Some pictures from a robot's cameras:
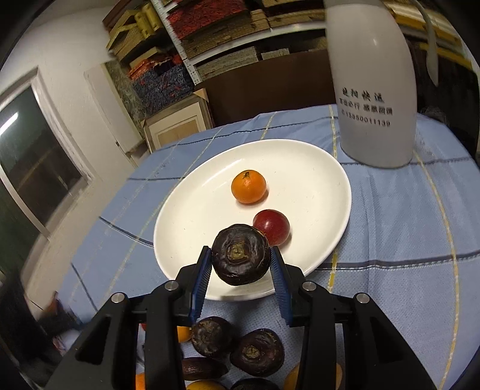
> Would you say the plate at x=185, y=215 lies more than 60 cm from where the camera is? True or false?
false
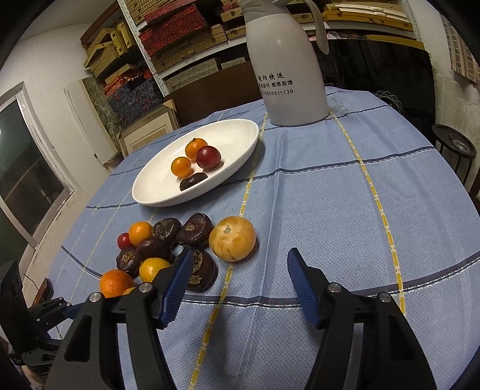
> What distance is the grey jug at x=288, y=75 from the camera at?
approximately 26.3 cm
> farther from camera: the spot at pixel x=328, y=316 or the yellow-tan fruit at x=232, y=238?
the yellow-tan fruit at x=232, y=238
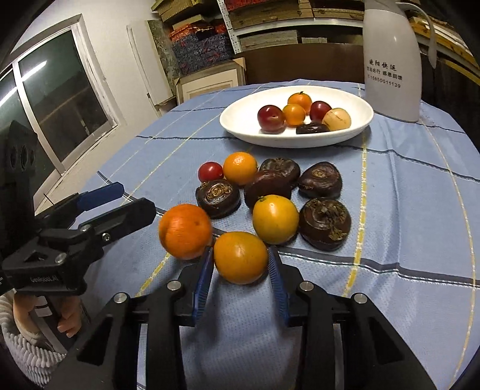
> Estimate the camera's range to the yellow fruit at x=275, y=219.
approximately 12.8 cm
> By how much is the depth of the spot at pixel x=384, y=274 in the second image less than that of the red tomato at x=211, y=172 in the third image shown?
9.5 cm
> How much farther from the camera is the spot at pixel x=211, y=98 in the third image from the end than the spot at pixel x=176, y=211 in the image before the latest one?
74.5 cm
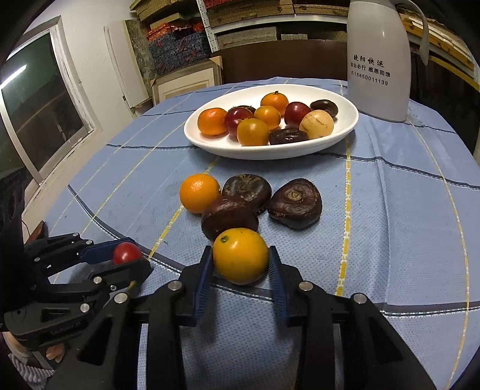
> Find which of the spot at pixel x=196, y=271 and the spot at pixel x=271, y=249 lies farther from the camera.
the spot at pixel x=271, y=249
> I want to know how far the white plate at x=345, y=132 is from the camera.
approximately 15.9 cm
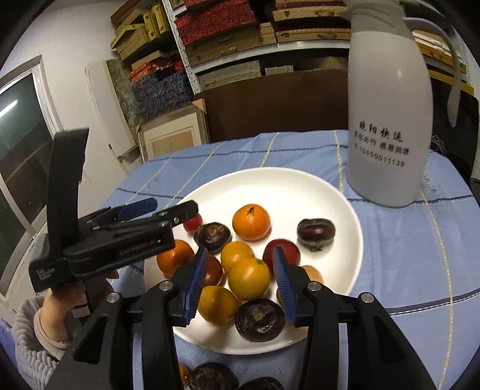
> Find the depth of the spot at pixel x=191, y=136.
approximately 109.7 cm
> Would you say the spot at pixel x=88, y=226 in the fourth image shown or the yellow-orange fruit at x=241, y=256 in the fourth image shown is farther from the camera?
the spot at pixel x=88, y=226 in the fourth image shown
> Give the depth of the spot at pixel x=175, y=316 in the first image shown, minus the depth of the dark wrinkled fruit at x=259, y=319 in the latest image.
-6.4 cm
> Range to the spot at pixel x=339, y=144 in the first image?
approximately 28.4 cm
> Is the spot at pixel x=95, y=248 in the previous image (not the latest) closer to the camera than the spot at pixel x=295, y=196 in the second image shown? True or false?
true
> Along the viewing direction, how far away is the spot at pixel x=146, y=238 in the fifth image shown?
approximately 11.2 cm
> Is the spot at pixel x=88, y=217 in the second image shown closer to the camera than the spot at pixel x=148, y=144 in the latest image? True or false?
true
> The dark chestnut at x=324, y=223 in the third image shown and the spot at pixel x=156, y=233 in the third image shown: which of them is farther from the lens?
the spot at pixel x=156, y=233 in the third image shown
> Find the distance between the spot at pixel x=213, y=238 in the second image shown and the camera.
approximately 16.1 cm
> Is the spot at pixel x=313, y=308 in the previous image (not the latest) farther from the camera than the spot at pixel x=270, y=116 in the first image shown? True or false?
false
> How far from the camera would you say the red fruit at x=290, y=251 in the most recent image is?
approximately 16.2 cm
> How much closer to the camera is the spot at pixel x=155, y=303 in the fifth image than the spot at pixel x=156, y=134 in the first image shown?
119.8 cm
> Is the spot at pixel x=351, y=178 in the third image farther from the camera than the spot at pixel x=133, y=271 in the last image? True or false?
false
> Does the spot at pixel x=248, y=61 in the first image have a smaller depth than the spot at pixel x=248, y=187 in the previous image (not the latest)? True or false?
false
